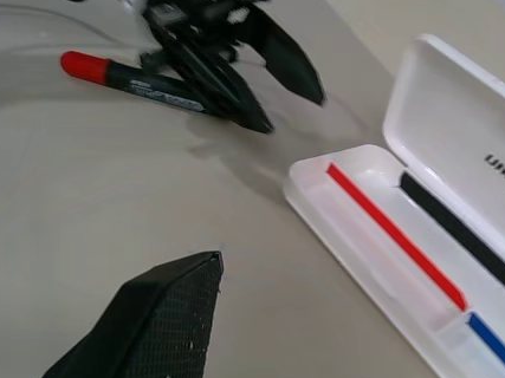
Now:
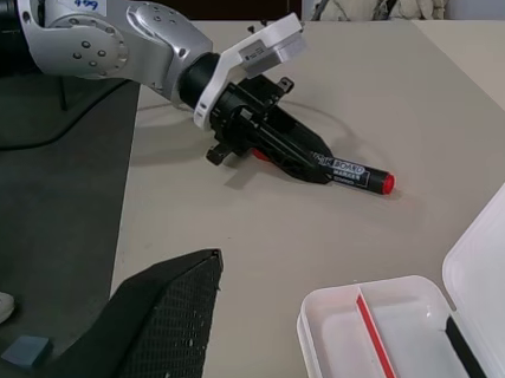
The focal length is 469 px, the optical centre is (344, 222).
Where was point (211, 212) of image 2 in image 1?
[10, 109]
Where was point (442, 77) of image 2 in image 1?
[309, 7]
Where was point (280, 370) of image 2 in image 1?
[80, 282]
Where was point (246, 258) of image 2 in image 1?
[52, 162]
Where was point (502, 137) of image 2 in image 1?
[362, 70]
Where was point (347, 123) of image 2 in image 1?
hidden
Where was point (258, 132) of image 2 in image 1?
moved
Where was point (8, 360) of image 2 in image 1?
out of view
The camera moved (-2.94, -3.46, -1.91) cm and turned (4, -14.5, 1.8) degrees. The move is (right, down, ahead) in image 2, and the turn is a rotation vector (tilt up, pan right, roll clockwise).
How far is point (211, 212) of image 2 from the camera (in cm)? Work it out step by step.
In image 1: (10, 109)
Lens distortion: too large to triangulate
Depth ≈ 34.9 cm
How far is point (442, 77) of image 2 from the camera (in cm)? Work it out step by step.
In image 1: (309, 7)
Lens distortion: small
With the camera's turn undone = (309, 7) rotated by (-4, 14.5, -1.8) degrees = (422, 43)
Shift in y = 43 - 77 = -34 px
Pixels from centre = 43 - 222 = -179 px
Depth = (focal length × move down - pixels from centre × move ahead) / shift = (469 × (-3.46) - (-179) × (-1.91)) / (-34) = (-1622.74 - 341.89) / (-34) = -1964.63 / (-34) = 57.8 cm
